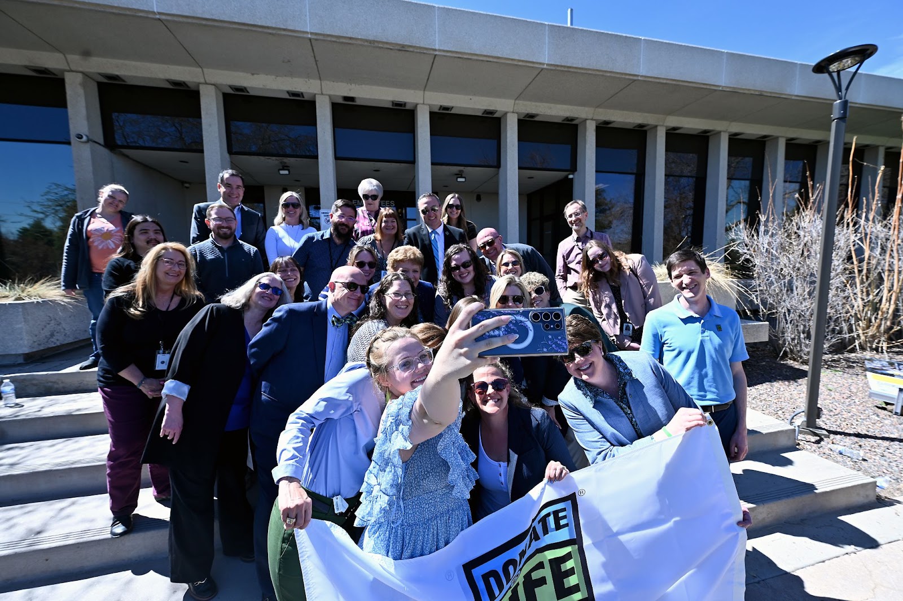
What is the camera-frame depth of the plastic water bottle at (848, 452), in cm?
418.0
